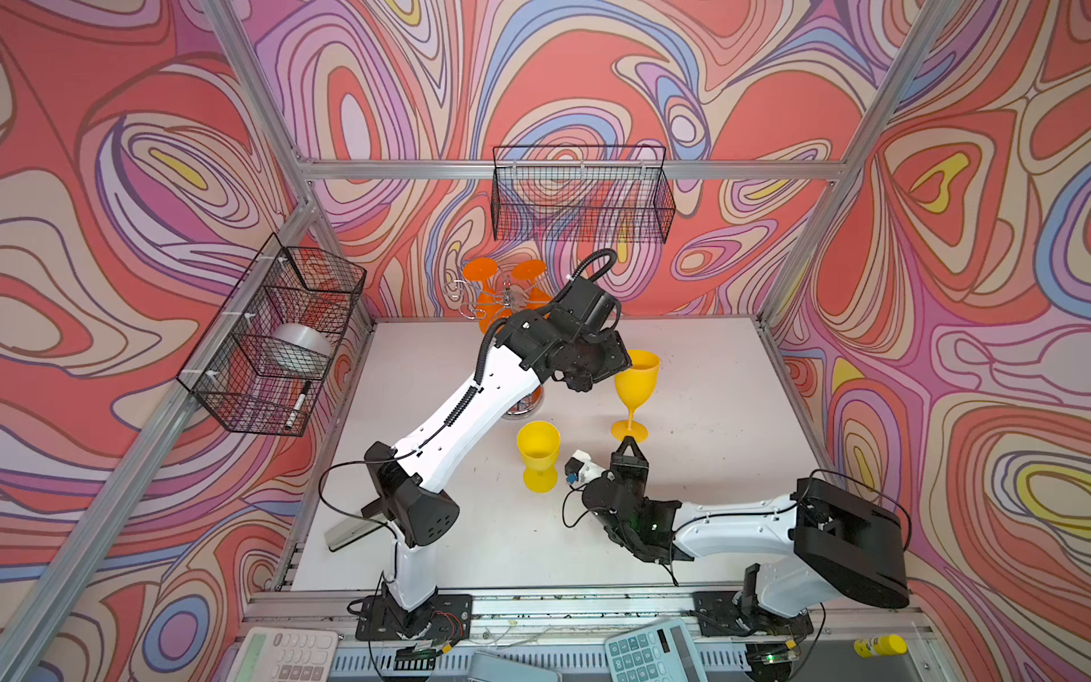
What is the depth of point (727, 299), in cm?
125.6
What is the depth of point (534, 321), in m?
0.509
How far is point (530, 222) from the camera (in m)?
1.047
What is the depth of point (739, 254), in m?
1.131
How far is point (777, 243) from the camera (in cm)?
110.3
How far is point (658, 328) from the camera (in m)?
1.221
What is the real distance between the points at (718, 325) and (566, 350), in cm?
88.8
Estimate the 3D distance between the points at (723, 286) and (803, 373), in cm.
32.0
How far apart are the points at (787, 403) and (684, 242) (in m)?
0.489
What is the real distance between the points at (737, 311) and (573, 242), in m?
0.574
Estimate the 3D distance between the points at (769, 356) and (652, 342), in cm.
32.6
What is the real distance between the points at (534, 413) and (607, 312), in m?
0.520
